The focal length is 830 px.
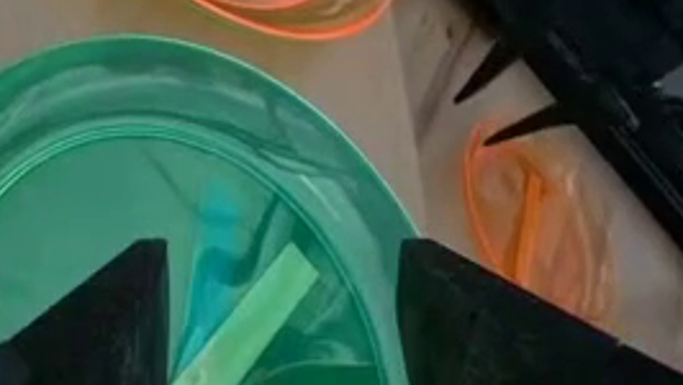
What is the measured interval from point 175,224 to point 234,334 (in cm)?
2.9

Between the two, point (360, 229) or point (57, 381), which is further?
point (360, 229)

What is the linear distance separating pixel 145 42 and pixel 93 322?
0.129 metres

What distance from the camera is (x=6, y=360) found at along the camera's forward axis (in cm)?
6.8

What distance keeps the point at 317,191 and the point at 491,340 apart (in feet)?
0.488

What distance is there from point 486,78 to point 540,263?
0.427ft

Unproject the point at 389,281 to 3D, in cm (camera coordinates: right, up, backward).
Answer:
(1.2, -2.4, -23.5)

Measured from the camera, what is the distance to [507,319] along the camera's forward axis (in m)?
0.084

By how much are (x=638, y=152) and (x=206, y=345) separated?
0.593 meters

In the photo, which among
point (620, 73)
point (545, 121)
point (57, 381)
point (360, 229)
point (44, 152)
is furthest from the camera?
point (545, 121)

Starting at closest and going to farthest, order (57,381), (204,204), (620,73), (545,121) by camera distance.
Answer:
(57,381), (204,204), (620,73), (545,121)

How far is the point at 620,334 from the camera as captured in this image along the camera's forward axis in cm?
62.5

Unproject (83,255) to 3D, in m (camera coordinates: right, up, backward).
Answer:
(-0.056, -0.014, -0.176)

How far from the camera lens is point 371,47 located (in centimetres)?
27.7

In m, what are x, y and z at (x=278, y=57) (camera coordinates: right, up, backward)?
(-0.019, 0.040, -0.243)

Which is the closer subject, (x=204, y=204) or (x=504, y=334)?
(x=504, y=334)

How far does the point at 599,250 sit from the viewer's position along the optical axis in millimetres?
649

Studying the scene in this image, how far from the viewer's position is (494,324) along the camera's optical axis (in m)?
0.082

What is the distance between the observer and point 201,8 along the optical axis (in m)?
0.228

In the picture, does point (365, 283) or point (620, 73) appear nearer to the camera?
point (365, 283)

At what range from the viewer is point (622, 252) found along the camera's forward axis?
67.2 centimetres

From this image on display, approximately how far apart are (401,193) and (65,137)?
11.6 cm

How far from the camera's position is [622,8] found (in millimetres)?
486
